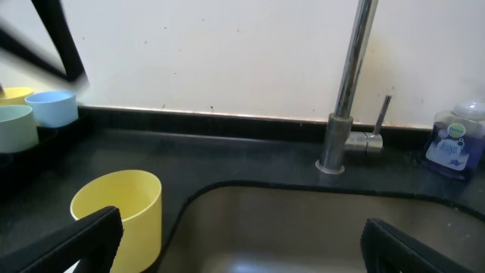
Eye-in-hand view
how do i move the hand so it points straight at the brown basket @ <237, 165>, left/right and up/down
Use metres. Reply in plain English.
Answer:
I don't see any brown basket in this image.
